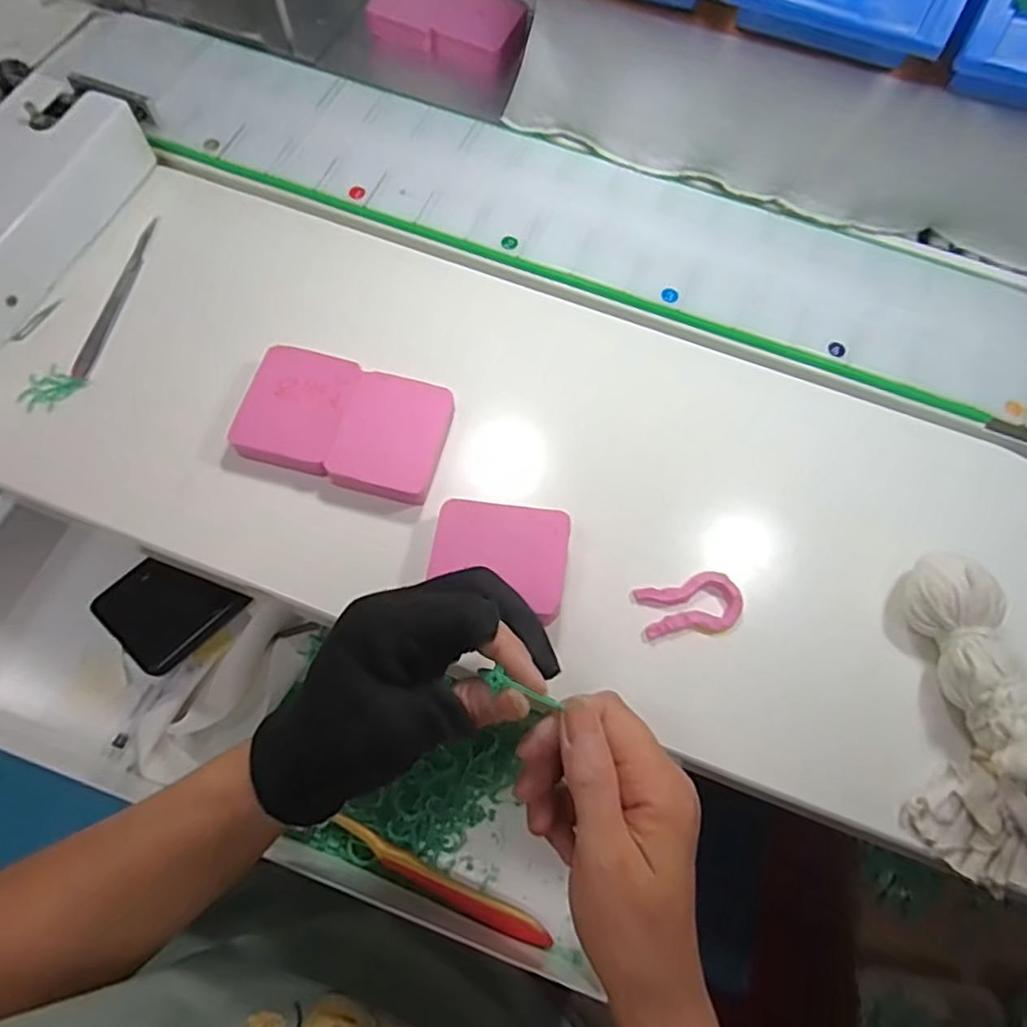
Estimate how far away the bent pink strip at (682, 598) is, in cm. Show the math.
Endpoints: (643, 630), (744, 604)
True size ≈ 5.7 cm
Size in the image = √((744 − 643)² + (630 − 604)²) = 104 px
Focal length ≈ 630 px
Distance from the camera = focal length × true size ÷ size in the image = 630 × 5.7 ÷ 104 = 34.5 cm
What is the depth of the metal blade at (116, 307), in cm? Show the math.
Endpoints: (157, 219), (73, 379)
True size ≈ 11.8 cm
Size in the image = √((157 − 73)² + (379 − 219)²) = 181 px
Distance from the camera = focal length × true size ÷ size in the image = 630 × 11.8 ÷ 181 = 41.1 cm
